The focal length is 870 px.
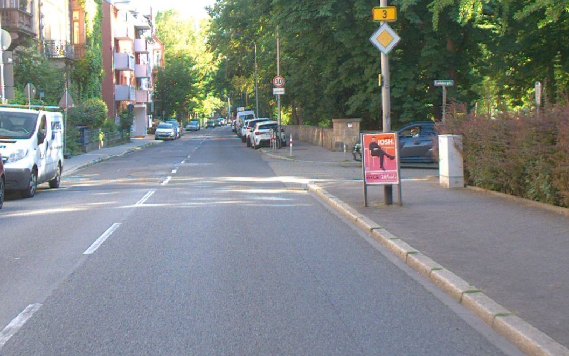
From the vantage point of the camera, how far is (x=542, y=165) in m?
13.7

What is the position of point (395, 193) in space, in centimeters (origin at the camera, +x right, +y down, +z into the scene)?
(223, 29, 1770)

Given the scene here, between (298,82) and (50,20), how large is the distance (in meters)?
20.0

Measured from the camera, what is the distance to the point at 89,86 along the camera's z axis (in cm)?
5941

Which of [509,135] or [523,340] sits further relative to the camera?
[509,135]

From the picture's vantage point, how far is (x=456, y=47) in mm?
42923

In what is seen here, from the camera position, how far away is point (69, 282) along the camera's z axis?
8404 mm

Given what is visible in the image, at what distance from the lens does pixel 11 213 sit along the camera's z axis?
1589 centimetres

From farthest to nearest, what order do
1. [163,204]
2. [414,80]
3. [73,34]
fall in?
1. [73,34]
2. [414,80]
3. [163,204]

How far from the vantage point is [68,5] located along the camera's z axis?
5545 cm

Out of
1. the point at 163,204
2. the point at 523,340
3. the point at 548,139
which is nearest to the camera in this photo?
the point at 523,340

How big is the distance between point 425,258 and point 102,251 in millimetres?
3803

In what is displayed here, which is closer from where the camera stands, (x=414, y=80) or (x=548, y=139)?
(x=548, y=139)

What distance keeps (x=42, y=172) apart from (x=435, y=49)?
2362 cm

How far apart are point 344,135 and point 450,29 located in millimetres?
7613

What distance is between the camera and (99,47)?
6837cm

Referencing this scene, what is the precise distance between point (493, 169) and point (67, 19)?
4406 cm

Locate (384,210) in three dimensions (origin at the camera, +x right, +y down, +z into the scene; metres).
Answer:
(1.67, 0.51, 14.74)

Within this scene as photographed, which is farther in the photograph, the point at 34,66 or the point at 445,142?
the point at 34,66

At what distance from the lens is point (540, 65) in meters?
53.2

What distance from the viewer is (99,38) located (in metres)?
68.4

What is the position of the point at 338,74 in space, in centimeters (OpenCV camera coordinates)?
(300, -550, 4873)

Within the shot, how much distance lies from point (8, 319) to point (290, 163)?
26759 mm
